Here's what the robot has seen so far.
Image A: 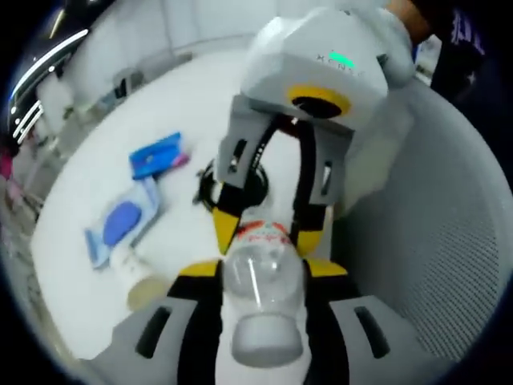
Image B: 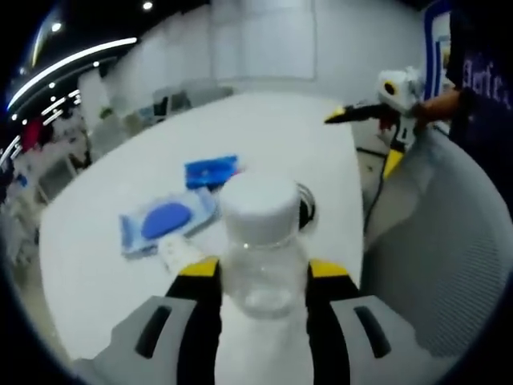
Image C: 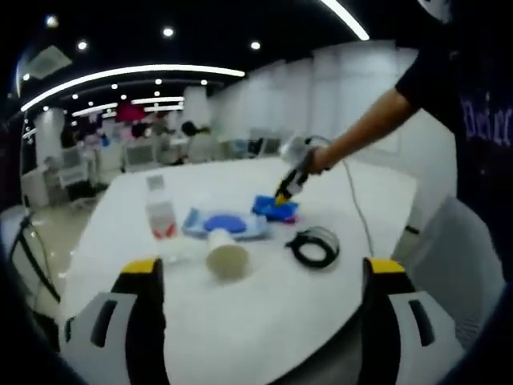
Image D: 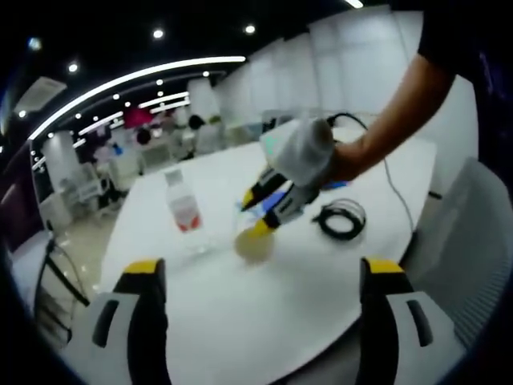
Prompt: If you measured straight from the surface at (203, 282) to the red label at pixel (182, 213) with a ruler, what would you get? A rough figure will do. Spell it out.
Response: one hundred twenty-six millimetres

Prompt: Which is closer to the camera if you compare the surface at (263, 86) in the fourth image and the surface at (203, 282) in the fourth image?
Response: the surface at (203, 282) in the fourth image

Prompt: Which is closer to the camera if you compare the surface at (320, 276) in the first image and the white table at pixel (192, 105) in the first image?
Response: the surface at (320, 276) in the first image

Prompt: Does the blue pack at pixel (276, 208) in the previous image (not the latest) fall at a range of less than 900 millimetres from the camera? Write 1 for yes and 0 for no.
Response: 1

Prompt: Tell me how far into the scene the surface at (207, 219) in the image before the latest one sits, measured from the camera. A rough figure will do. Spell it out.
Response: four hundred thirty-six millimetres

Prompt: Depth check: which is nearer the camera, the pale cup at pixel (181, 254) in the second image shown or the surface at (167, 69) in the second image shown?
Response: the pale cup at pixel (181, 254) in the second image shown

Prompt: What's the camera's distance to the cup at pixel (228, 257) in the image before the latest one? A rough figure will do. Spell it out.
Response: two hundred sixty-nine millimetres

